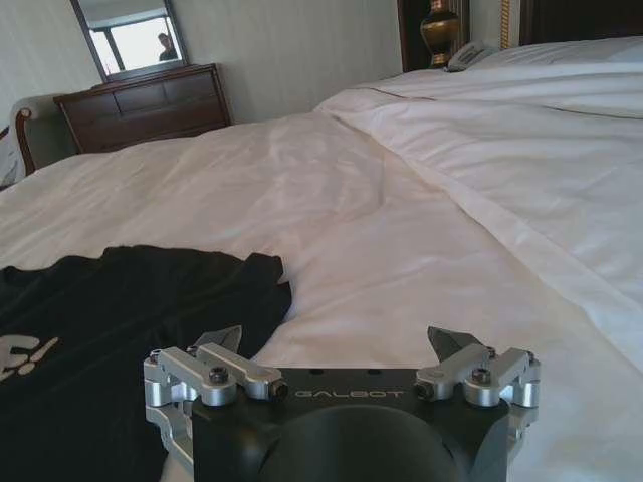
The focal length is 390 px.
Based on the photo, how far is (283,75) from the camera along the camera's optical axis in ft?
10.80

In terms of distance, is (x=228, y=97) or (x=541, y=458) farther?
(x=228, y=97)

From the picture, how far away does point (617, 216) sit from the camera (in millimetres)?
294

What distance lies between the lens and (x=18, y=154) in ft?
8.53

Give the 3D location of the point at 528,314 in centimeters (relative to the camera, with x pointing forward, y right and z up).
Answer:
(31.5, 17.1, -5.8)

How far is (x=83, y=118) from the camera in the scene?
278.8 cm

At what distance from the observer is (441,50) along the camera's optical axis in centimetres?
217.5

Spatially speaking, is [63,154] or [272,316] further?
[63,154]

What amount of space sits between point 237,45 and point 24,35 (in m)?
1.55

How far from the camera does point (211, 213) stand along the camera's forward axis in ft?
2.24

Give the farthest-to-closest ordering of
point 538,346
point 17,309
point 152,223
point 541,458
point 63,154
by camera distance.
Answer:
point 63,154, point 152,223, point 17,309, point 538,346, point 541,458

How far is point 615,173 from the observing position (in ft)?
1.08

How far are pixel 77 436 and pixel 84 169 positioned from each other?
125.5cm

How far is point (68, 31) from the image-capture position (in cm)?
292.9

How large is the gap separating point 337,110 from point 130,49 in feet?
8.50

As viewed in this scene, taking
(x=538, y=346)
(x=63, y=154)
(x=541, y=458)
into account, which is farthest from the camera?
(x=63, y=154)

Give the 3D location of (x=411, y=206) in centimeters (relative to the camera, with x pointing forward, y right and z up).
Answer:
(54.1, 13.0, 5.1)

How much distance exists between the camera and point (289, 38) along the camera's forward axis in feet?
10.44

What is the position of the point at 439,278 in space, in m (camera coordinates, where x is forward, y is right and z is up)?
(0.380, 0.119, -0.034)

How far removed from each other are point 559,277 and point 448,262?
11.3 centimetres

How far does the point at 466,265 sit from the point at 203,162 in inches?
32.50

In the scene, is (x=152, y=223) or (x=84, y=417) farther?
(x=152, y=223)

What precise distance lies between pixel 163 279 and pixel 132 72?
3.19 metres
